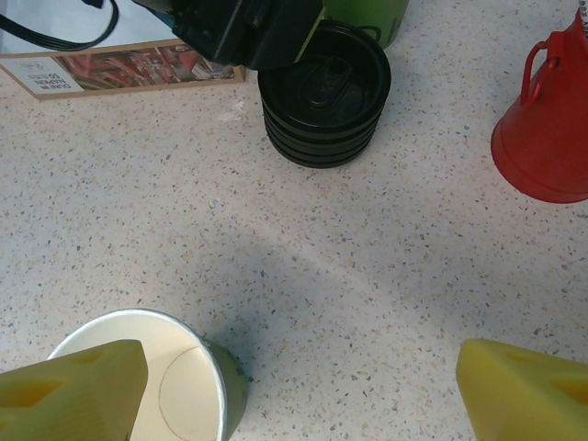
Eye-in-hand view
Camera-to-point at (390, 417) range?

23.4cm

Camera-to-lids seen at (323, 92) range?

25.9cm

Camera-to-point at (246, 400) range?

24.4cm

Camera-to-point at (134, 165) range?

31.5cm

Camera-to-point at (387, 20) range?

28.4cm

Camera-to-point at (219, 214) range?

29.3cm

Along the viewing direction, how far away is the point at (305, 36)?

21.2cm

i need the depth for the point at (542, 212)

27.0cm

